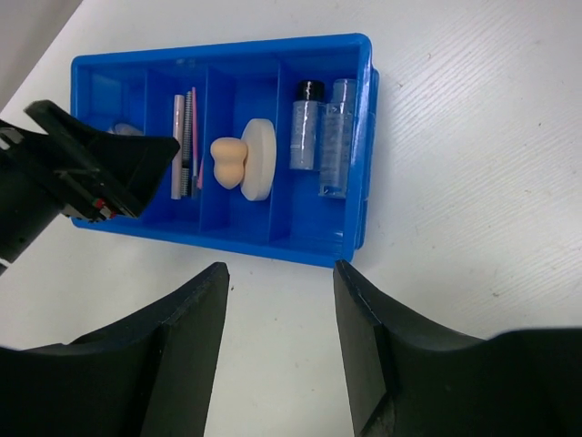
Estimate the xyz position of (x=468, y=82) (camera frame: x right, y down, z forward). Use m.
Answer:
(0.170, -0.134, 0.344)

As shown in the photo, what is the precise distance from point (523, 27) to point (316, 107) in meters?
0.201

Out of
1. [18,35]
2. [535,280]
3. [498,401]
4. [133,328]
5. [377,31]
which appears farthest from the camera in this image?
[18,35]

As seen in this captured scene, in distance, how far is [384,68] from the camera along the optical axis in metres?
0.370

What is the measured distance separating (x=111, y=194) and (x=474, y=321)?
0.355 meters

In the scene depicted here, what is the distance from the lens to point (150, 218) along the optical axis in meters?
0.433

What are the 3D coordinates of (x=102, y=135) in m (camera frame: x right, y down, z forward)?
(-0.146, -0.066, 0.274)

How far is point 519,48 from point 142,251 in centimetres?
50.0

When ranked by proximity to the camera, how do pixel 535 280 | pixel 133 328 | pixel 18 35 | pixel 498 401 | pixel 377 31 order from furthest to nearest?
pixel 18 35 > pixel 377 31 > pixel 535 280 > pixel 133 328 > pixel 498 401

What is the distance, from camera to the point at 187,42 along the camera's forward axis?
0.452 meters

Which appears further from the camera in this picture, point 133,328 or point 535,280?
point 535,280

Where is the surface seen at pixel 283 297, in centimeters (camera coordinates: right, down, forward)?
(-1.1, 9.1, 43.0)

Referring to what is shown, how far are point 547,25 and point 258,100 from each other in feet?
0.935

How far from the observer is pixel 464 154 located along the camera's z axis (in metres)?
0.350

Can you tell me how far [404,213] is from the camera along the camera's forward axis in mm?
374

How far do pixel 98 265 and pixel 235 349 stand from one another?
0.829 feet

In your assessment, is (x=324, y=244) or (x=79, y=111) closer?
(x=324, y=244)

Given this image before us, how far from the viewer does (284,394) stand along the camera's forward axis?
44.1 centimetres

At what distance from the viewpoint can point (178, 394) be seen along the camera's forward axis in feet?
0.278

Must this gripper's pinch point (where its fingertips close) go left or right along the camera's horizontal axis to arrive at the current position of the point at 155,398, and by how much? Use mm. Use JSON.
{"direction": "left", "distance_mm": 22}

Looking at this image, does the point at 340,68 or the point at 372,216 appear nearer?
the point at 340,68

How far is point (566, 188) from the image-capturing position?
0.322 metres

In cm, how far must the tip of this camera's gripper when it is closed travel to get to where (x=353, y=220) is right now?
17.3

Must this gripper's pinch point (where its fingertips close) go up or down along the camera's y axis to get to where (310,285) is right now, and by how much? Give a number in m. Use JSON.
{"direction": "down", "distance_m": 0.055}

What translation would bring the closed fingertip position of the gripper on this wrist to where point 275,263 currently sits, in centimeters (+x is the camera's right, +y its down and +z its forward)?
(-1.5, 3.2, 28.1)

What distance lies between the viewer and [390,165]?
0.375 meters

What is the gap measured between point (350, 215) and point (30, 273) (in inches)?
22.70
